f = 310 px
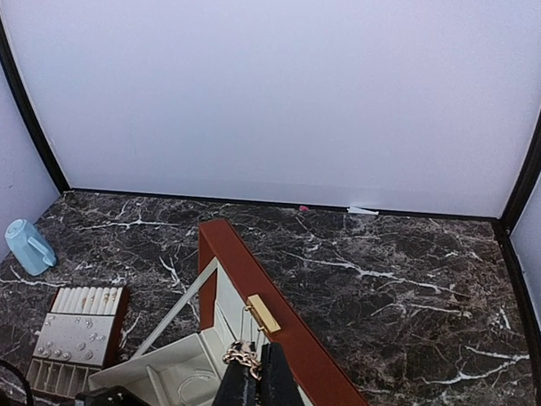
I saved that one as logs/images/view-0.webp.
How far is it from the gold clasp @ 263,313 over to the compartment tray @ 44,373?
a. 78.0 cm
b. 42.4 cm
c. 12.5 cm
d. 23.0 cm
b
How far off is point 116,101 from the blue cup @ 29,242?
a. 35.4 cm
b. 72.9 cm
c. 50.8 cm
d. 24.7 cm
a
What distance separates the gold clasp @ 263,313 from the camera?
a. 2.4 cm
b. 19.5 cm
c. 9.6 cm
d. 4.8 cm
b
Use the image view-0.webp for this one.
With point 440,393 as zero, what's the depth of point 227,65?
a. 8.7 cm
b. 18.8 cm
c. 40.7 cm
b
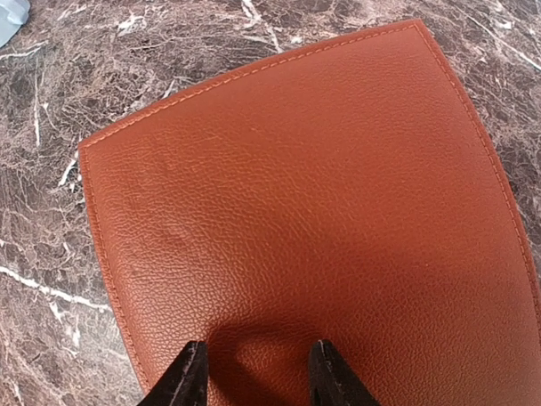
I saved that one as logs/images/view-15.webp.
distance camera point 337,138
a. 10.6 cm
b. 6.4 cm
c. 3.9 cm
a
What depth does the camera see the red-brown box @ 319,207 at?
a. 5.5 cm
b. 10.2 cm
b
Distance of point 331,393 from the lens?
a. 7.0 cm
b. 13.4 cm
a
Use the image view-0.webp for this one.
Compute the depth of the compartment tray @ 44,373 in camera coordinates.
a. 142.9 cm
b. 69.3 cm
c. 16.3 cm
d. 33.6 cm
d
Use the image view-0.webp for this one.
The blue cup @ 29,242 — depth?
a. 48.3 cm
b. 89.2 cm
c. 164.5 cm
a
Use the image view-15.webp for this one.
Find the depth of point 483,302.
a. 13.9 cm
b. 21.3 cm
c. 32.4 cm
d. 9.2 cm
d
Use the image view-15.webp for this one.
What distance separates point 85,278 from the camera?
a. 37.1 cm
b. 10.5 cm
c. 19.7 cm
c
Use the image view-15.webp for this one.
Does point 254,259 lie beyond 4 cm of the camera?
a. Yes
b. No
a
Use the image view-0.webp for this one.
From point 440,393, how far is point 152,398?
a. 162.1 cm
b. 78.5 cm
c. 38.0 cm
c
